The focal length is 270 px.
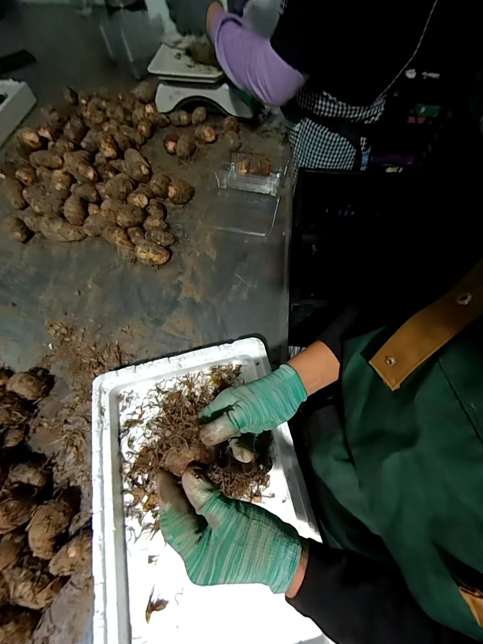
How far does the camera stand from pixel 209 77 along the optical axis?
2.376 ft

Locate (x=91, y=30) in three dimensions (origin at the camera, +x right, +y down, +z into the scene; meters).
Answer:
(-0.636, -1.229, 1.245)

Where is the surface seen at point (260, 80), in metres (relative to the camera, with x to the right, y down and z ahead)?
(0.037, -0.461, 0.546)

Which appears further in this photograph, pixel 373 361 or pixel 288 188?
pixel 288 188

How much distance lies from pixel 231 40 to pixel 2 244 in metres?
0.665

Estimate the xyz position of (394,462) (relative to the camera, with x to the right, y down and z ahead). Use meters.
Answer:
(0.121, 0.112, 0.201)

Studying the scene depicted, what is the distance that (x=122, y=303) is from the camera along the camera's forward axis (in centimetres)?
57.9

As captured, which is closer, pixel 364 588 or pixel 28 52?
pixel 364 588

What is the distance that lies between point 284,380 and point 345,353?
2.95 inches

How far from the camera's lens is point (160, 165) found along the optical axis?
774 mm

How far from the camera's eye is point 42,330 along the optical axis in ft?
1.824

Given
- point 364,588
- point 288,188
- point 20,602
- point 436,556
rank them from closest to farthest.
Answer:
point 436,556, point 364,588, point 20,602, point 288,188

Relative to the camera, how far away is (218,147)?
0.782 meters

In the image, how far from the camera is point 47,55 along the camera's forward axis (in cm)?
109.0

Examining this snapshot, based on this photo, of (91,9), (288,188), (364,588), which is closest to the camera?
(364,588)

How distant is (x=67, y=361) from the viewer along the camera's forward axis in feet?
1.718

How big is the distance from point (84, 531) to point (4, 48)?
5.266 ft

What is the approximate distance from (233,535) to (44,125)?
96.1 cm

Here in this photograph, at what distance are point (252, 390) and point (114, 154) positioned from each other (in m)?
0.718

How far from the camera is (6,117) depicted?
0.825 metres

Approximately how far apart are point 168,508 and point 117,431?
25.1 cm

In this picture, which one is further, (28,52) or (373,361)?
(28,52)

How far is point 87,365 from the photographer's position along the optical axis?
518mm
